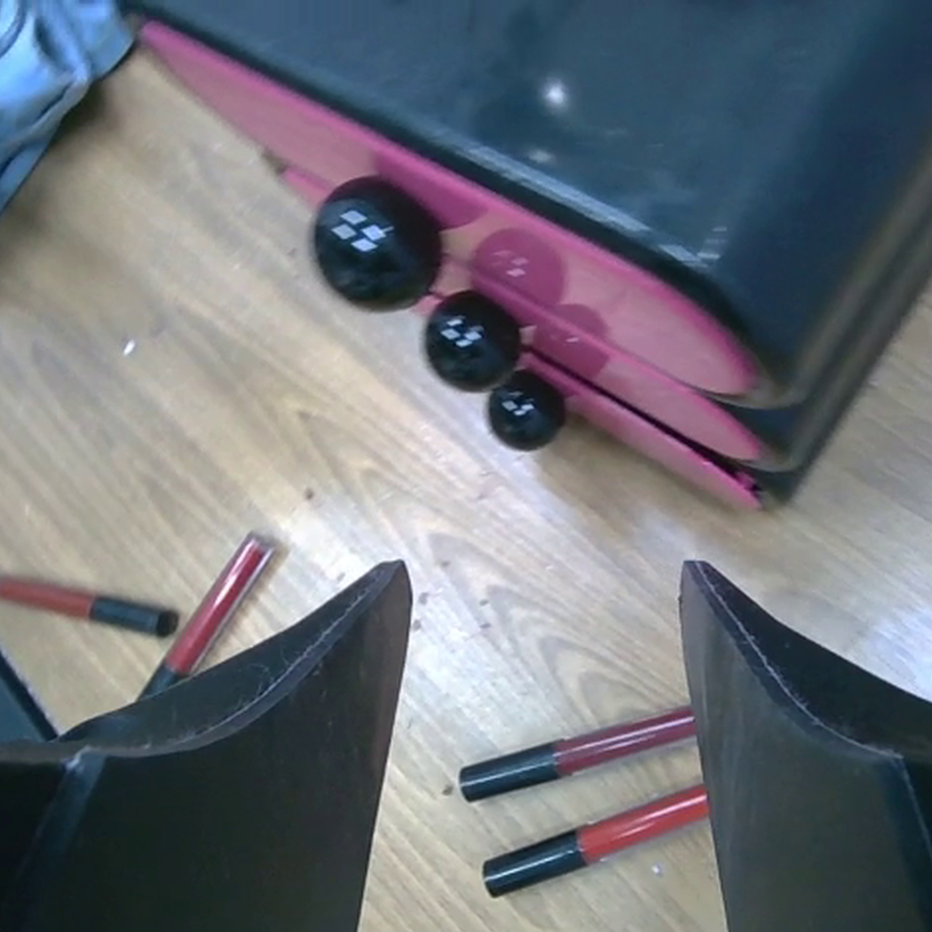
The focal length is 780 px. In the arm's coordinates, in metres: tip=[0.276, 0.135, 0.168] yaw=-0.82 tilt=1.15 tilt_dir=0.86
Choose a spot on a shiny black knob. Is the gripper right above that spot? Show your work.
Shiny black knob: at (378, 241)
Going straight down, the gripper lands at: (659, 631)
Offset right in the image ≈ -0.036 m
Offset up in the image ≈ 0.074 m
Image right, in the arm's axes = (cos(yaw), sin(yaw)) = (cos(-0.82), sin(-0.82)) = (0.682, -0.731)
Image up, in the arm's axes = (-sin(yaw), cos(yaw)) = (0.731, 0.682)
Move = offset right * image right + offset up * image up = -0.036 * (0.682, -0.731) + 0.074 * (0.731, 0.682) = (0.030, 0.077) m
New position = tip + move = (0.276, 0.135) + (0.030, 0.077) = (0.306, 0.212) m
Length of the move = sqrt(0.030^2 + 0.077^2) = 0.083 m
Lined up (within 0.02 m)? 0.083 >= 0.02, so no
